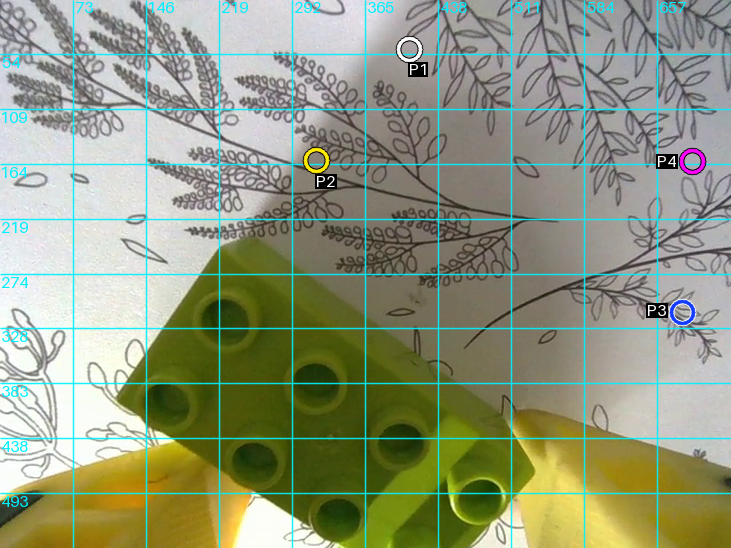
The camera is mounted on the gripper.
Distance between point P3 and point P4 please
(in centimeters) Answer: 2.9 cm
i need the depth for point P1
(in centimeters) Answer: 7.9 cm
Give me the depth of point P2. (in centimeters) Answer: 8.2 cm
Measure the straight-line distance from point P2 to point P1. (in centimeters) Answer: 2.6 cm
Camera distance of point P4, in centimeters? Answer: 8.3 cm
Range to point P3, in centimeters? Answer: 8.8 cm
